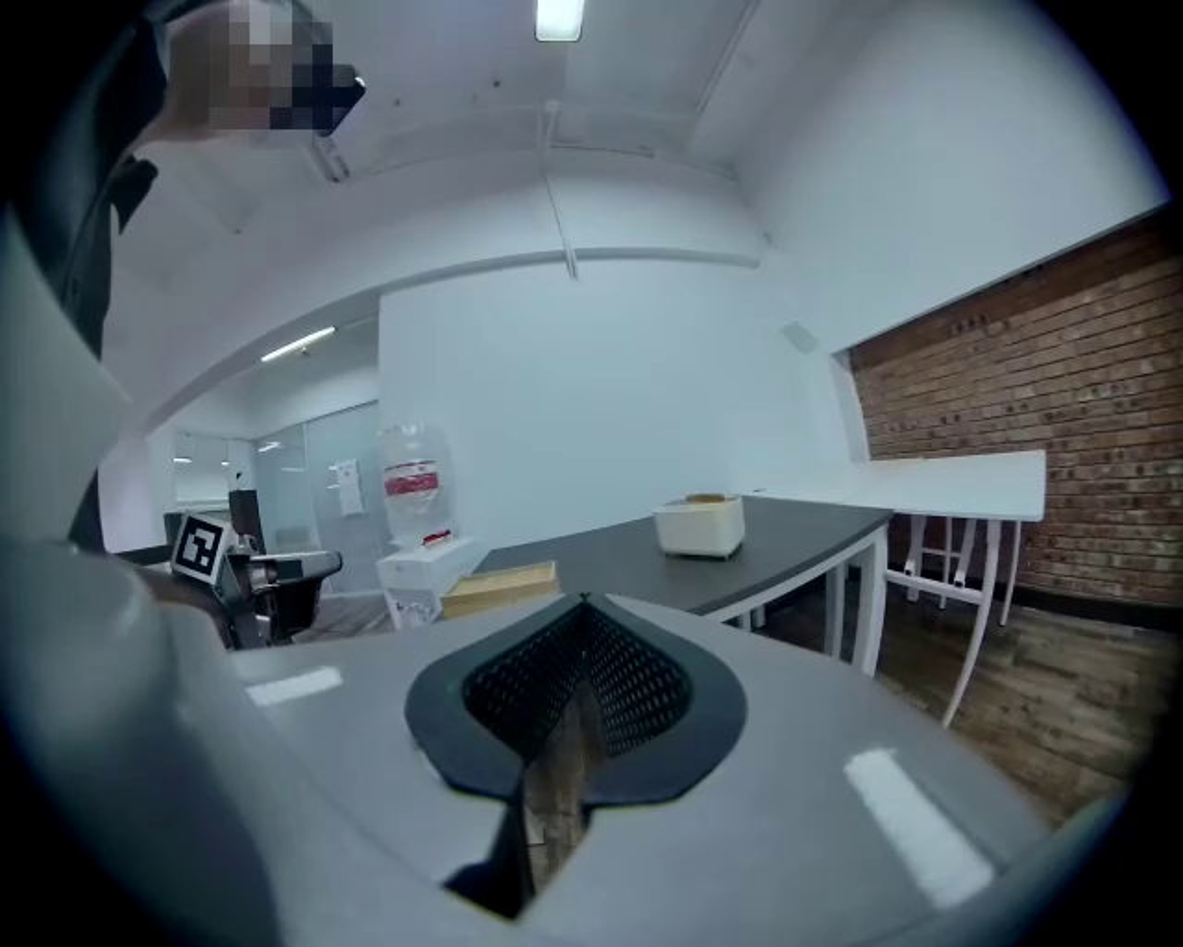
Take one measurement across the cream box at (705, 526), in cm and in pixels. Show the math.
True span ≈ 21.2 cm
Edge pixels: (655, 526), (743, 526)
Span in the image = 743 - 655 = 88 px
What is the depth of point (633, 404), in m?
1.176
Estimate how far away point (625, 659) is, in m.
0.081
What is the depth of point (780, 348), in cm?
129.0
